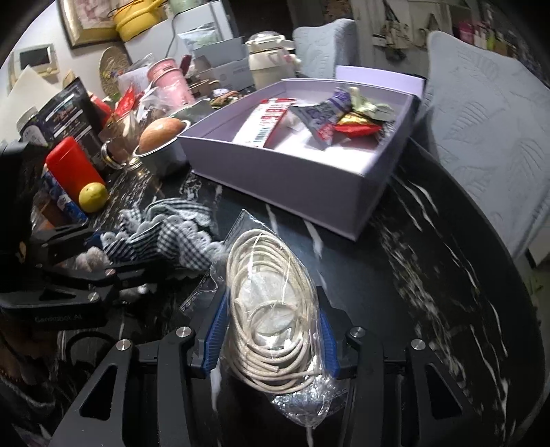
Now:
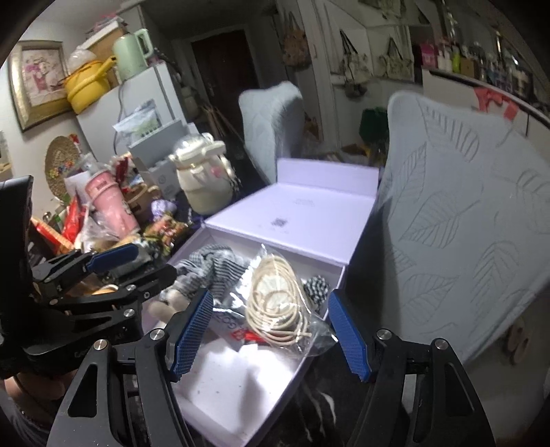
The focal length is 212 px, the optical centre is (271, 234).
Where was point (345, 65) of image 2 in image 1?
[386, 30]
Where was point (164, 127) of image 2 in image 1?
[226, 40]
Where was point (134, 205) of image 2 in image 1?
[195, 91]
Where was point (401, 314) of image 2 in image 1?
hidden
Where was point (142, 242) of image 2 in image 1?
[210, 101]
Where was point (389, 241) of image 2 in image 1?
[433, 142]
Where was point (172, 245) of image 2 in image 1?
hidden
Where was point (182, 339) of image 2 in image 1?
on the gripper
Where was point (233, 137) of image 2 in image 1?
hidden
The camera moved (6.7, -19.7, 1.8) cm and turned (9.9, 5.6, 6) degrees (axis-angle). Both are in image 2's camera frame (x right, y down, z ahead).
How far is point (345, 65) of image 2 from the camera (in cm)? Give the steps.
In image 1: (386, 30)
Lens distortion: too large to triangulate
Estimated depth ~ 126.5 cm
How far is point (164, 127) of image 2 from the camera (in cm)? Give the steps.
In image 1: (226, 40)
Lens distortion: too large to triangulate
Estimated depth ~ 51.4 cm
